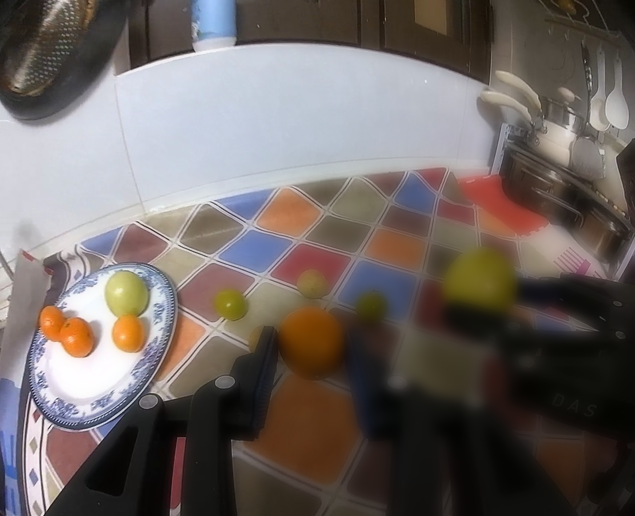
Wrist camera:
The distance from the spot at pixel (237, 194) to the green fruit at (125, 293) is 19.2 cm.
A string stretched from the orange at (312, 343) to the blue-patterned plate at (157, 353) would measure 15.3 cm.
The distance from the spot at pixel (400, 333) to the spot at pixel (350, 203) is 22.0 cm.
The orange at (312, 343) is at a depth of 10.1 cm.
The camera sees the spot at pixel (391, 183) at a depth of 39.2 cm.
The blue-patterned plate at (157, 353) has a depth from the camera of 17.2 cm.
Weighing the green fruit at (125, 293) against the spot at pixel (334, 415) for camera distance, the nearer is the spot at pixel (334, 415).
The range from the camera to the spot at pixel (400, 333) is 21.0 cm.
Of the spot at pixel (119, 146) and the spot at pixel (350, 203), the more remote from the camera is the spot at pixel (350, 203).
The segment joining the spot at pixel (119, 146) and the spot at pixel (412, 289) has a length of 39.0 cm.
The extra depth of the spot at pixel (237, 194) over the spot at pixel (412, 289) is 7.6 cm.
